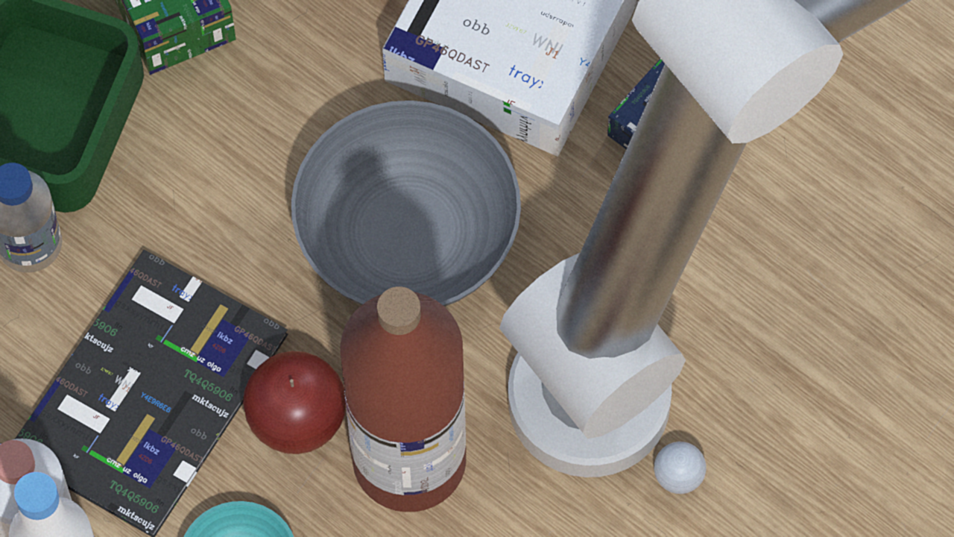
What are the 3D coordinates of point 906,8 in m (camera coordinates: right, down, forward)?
(0.347, -0.210, 3.135)

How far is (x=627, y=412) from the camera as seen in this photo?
114.13 inches

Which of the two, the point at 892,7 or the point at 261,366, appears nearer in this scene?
the point at 892,7

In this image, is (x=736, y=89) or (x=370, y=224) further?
(x=370, y=224)

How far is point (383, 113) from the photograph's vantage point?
3.052 metres

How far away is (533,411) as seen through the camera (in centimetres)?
296.7

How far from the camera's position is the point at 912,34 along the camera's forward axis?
3126mm

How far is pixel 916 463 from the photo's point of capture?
2985 mm

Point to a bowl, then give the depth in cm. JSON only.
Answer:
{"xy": [405, 203], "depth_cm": 306.8}

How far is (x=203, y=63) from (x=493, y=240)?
287 millimetres

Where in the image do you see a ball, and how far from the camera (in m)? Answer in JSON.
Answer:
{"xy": [680, 468], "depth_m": 2.944}

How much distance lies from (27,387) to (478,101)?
419 millimetres

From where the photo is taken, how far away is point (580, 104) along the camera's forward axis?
121.38 inches

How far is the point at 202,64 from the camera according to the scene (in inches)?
122.86

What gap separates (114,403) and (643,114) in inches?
22.41

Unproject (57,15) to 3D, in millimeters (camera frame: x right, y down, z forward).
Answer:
(-334, -202, 3091)

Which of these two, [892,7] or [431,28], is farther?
[431,28]

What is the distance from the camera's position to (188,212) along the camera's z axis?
3.071m

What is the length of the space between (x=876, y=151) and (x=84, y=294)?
0.638 m
